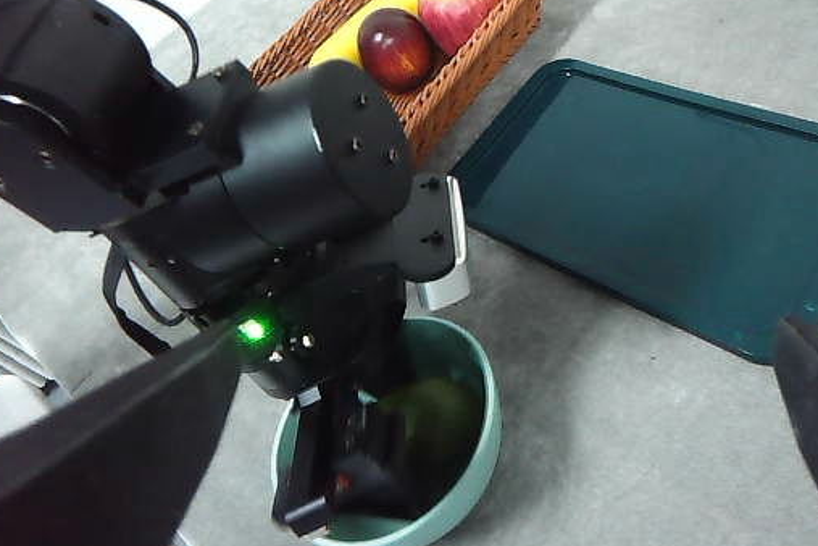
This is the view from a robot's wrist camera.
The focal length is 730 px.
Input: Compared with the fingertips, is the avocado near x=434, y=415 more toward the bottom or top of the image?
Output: bottom
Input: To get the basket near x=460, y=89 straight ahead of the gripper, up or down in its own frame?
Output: down
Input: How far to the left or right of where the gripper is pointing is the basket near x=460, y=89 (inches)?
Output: left by 1.4 in
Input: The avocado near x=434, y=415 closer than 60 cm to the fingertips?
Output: yep
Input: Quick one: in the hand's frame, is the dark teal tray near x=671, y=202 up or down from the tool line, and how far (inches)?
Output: down by 4.5 in
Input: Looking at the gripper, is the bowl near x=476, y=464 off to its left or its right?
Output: left
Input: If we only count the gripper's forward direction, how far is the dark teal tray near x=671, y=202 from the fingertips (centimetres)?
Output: 31.4 cm
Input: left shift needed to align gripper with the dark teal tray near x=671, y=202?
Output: nope
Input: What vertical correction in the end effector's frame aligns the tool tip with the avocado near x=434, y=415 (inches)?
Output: down by 6.5 in
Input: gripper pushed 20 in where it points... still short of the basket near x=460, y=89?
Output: nope
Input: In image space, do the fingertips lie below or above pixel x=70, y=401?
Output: above
